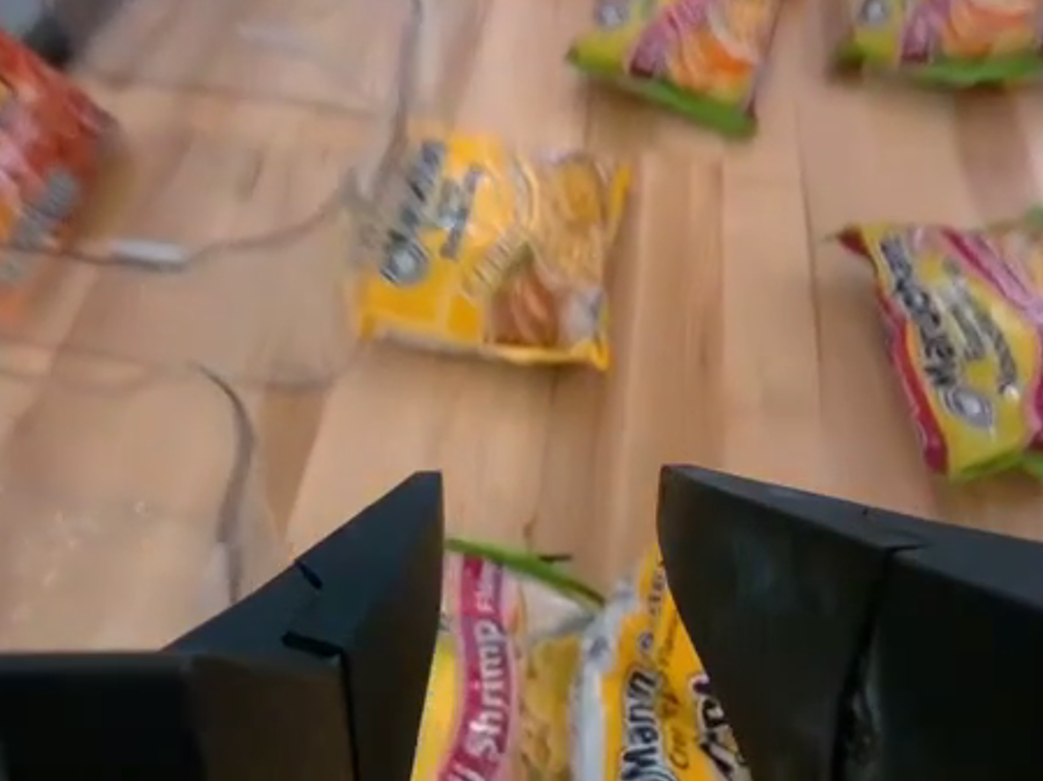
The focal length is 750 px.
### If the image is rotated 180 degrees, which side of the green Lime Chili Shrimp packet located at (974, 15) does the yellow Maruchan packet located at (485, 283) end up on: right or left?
right

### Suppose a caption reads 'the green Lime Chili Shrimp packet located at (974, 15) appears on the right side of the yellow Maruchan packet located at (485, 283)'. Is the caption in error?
no

